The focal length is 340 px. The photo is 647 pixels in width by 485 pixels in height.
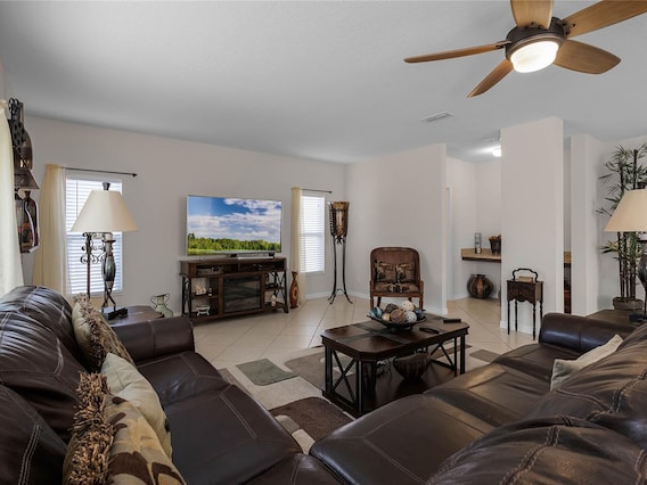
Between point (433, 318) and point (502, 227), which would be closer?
point (433, 318)

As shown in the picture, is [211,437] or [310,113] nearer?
[211,437]

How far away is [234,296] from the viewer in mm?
4885

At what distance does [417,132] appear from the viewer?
4.46 metres

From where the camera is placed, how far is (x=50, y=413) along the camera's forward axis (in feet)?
2.69

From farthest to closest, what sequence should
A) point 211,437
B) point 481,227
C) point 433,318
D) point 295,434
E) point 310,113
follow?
point 481,227 > point 310,113 > point 433,318 > point 295,434 > point 211,437

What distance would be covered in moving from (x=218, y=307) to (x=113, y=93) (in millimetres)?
2793

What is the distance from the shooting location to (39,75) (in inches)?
113

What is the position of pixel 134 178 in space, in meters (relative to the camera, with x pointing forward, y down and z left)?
(4.53, -0.84, 2.47)

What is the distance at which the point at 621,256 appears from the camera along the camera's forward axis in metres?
4.32

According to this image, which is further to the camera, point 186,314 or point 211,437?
point 186,314

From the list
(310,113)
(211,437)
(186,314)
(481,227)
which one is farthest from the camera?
(481,227)

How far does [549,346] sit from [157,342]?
2.47 metres

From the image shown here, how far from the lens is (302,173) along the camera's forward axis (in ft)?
20.0

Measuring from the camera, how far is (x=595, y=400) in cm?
60

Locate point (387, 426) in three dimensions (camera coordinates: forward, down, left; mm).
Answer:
(1322, 711, -250)

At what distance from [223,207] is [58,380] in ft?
14.0

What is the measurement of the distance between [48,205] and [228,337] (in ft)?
8.16

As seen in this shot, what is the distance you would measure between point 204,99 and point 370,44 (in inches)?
70.3

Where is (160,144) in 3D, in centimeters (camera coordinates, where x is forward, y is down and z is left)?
(470, -134, 223)

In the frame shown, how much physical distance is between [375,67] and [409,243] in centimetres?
335

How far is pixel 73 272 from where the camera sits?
4.13 metres

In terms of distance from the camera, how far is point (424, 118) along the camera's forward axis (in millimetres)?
3926
